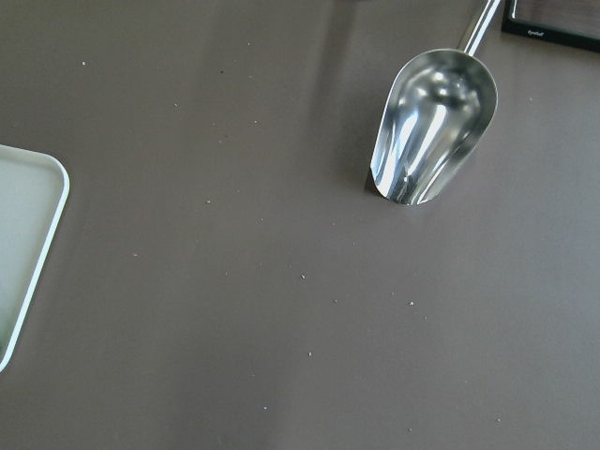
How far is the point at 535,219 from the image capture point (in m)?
0.418

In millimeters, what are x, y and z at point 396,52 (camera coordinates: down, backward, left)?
(-184, -464, -102)

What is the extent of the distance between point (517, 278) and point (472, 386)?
4.26 inches

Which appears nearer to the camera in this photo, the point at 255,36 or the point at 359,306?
the point at 359,306

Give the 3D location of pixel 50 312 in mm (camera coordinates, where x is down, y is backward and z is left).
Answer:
(83, -404, 234)

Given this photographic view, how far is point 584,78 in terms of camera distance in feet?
1.486

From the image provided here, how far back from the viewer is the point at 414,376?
387 mm

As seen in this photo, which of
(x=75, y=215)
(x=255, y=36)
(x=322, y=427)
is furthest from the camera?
(x=255, y=36)

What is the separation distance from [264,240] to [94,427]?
0.731ft

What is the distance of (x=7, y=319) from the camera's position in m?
0.400

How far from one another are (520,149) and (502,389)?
0.759 feet

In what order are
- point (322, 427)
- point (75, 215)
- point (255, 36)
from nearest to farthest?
point (322, 427) < point (75, 215) < point (255, 36)

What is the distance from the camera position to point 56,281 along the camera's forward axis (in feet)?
1.346

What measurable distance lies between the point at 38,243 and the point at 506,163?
1.524 ft

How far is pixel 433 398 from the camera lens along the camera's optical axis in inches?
15.04

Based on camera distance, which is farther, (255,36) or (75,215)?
(255,36)

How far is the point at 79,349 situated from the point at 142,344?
5.9cm

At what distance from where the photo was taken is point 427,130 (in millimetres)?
419

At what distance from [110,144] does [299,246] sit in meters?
0.221

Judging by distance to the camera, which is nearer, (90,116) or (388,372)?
(388,372)

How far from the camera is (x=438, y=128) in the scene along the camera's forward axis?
41.8 centimetres

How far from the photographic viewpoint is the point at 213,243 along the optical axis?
417 mm

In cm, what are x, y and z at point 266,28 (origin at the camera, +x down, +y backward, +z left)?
(-21.3, -47.3, 3.8)
